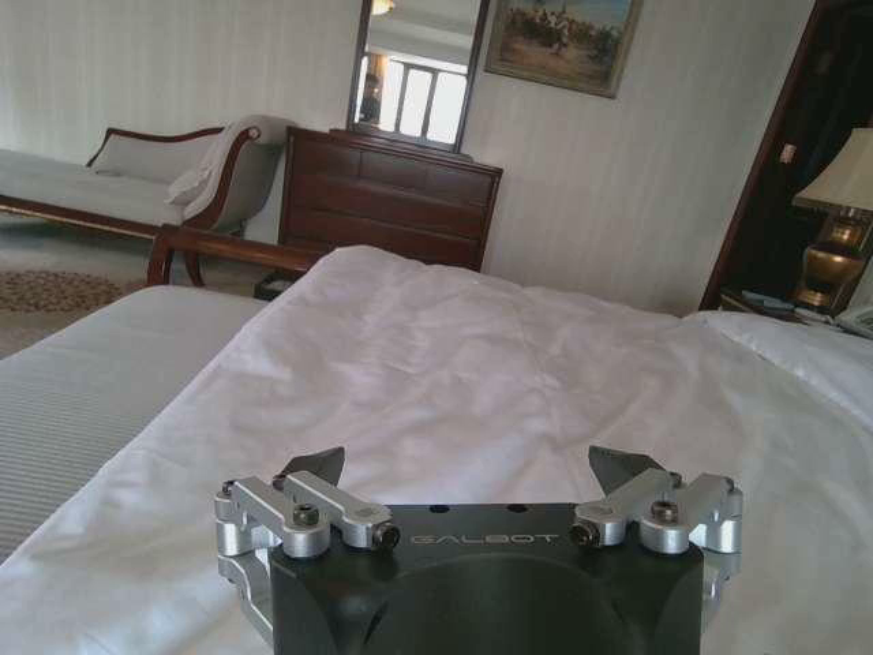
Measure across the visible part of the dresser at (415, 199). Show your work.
Real size ≈ 114.3 cm
Endpoints: (284, 184), (493, 209)
Size in the image = √((493 − 284)² + (209 − 184)²) = 210 px
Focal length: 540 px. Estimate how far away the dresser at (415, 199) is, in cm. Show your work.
Distance = focal length × real size ÷ size in the image = 540 × 114.3 ÷ 210 = 293.9 cm
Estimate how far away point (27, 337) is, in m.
1.95
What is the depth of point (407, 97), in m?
3.19
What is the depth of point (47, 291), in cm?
236.3
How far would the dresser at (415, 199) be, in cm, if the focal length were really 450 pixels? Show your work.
Distance = focal length × real size ÷ size in the image = 450 × 114.3 ÷ 210 = 244.9 cm
